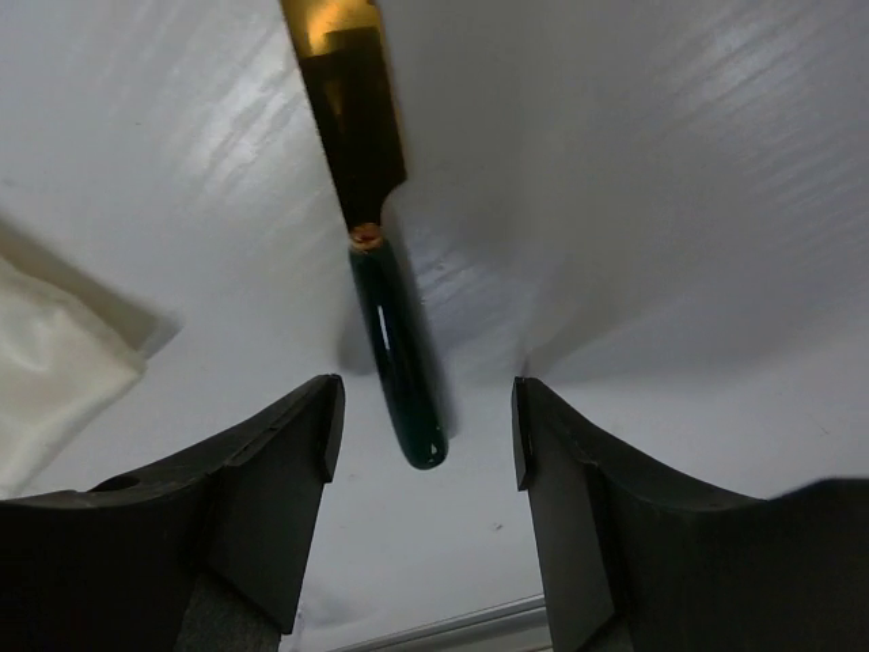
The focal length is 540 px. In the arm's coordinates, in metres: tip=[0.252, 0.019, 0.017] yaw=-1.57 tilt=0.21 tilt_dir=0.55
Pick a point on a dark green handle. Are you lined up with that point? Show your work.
Dark green handle: at (397, 342)
Spot straight below the gripper: (425, 390)
Gap right in the image ≈ -0.007 m
Gap up in the image ≈ 0.019 m
Image right, in the arm's axes = (cos(yaw), sin(yaw)) = (cos(-1.57), sin(-1.57)) = (0.001, -1.000)
Image up, in the arm's axes = (-sin(yaw), cos(yaw)) = (1.000, 0.001)
Move = gap right × image right + gap up × image up = -0.007 × (0.001, -1.000) + 0.019 × (1.000, 0.001) = (0.019, 0.007) m
Target = tip + move = (0.252, 0.019) + (0.019, 0.007) = (0.271, 0.026) m
Length of the move = √(0.019² + 0.007²) = 0.02025 m
Lined up (within 0.02 m)? 0.02025 ≥ 0.02, so no
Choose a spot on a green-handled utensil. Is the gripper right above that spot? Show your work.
Green-handled utensil: at (336, 34)
Spot straight below the gripper: (425, 390)
Gap right in the image ≈ -0.015 m
Gap up in the image ≈ 0.089 m
Image right, in the arm's axes = (cos(yaw), sin(yaw)) = (cos(-1.57), sin(-1.57)) = (0.001, -1.000)
Image up, in the arm's axes = (-sin(yaw), cos(yaw)) = (1.000, 0.001)
Move = gap right × image right + gap up × image up = -0.015 × (0.001, -1.000) + 0.089 × (1.000, 0.001) = (0.089, 0.015) m
Target = tip + move = (0.252, 0.019) + (0.089, 0.015) = (0.341, 0.034) m
Length of the move = √(0.089² + 0.015²) = 0.090 m
Lined up (within 0.02 m)? 0.090 ≥ 0.02, so no
